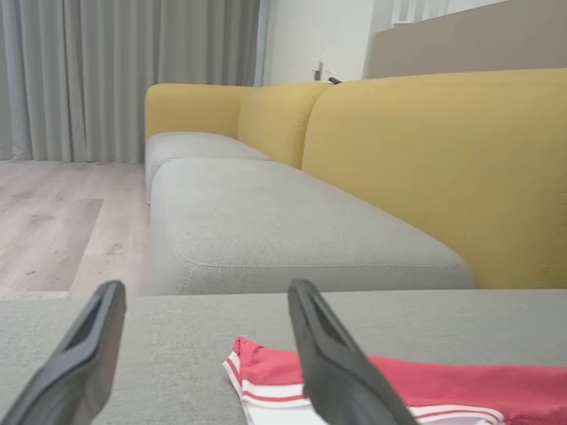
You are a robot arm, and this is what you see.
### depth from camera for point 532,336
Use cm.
approx. 41.9 centimetres

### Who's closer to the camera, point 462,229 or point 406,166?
point 462,229

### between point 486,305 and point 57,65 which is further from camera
point 57,65

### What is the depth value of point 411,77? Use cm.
approx. 122.4 centimetres

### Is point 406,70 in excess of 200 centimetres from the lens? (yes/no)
no

